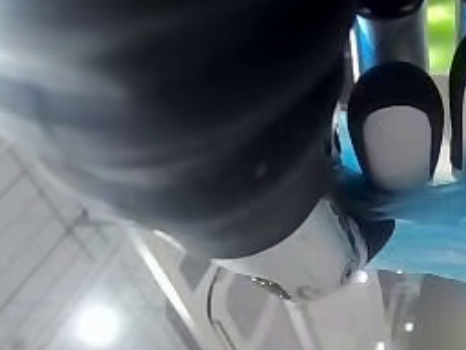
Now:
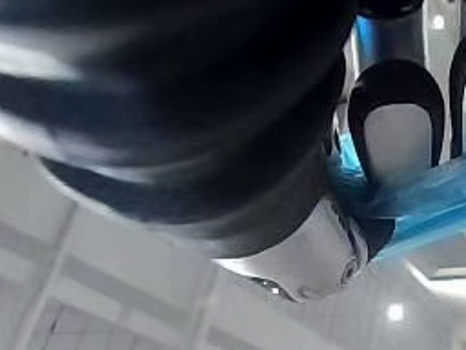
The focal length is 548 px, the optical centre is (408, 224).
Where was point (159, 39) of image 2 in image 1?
on the gripper
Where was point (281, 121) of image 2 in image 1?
on the gripper
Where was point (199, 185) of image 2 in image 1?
on the gripper
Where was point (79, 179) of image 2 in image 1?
on the gripper
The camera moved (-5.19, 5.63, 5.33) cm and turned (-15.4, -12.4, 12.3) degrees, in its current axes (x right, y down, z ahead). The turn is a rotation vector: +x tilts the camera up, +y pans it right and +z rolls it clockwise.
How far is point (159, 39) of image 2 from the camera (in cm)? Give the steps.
Match in image 1: it moves with the camera, so can't triangulate
Depth ≈ 4.8 cm
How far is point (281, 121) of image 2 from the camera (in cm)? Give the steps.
Match in image 1: it moves with the camera, so can't triangulate
Depth ≈ 7.0 cm
